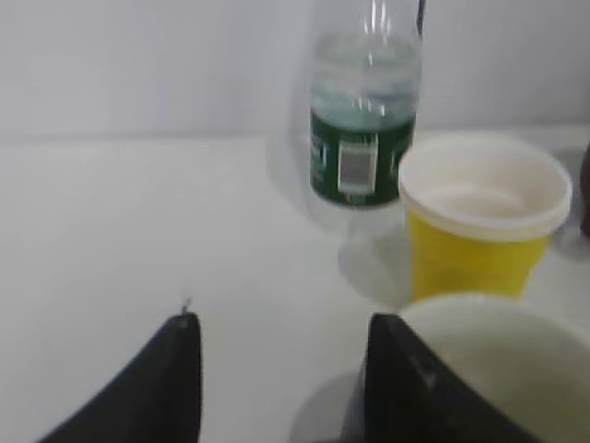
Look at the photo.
(1) Camera-to-point (174,88) range in centimetres?
Solution: 45.2 centimeters
(2) Depth of point (296,332) from the viewer in centimetres?
Solution: 31.1 centimeters
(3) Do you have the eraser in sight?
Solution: No
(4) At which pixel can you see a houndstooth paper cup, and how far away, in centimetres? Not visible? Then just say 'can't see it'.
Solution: can't see it
